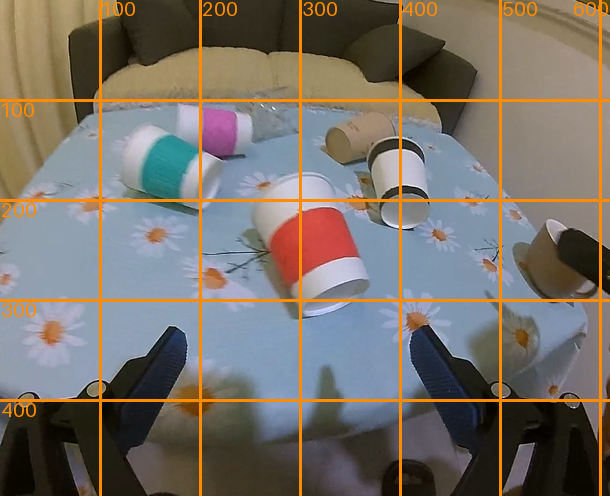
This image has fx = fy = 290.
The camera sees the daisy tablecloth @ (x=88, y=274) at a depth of twenty centimetres.
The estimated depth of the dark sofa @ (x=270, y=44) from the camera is one hundred three centimetres.
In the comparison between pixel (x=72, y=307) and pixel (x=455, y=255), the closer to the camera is pixel (x=72, y=307).
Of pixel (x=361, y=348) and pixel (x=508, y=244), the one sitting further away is pixel (x=508, y=244).
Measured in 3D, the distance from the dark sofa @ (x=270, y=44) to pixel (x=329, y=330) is one hundred twenty-six centimetres.
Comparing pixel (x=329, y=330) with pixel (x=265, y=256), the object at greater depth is pixel (x=265, y=256).
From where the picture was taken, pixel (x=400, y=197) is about twenty-seven centimetres away.
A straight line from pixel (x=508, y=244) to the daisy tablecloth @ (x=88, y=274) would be fifty centimetres long.
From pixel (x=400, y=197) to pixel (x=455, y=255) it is ten centimetres.
